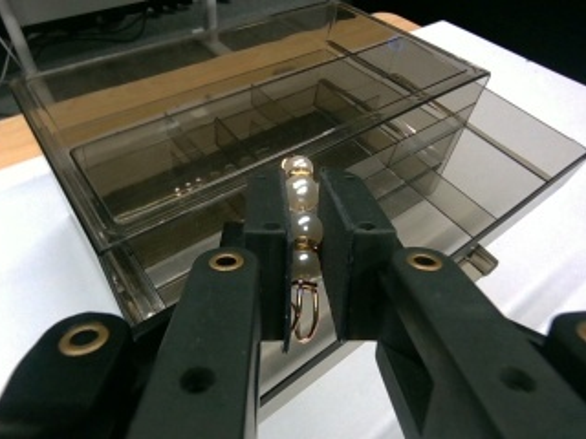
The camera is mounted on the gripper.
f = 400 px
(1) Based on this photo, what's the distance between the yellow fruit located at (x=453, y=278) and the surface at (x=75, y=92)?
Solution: Yellow fruit not visible
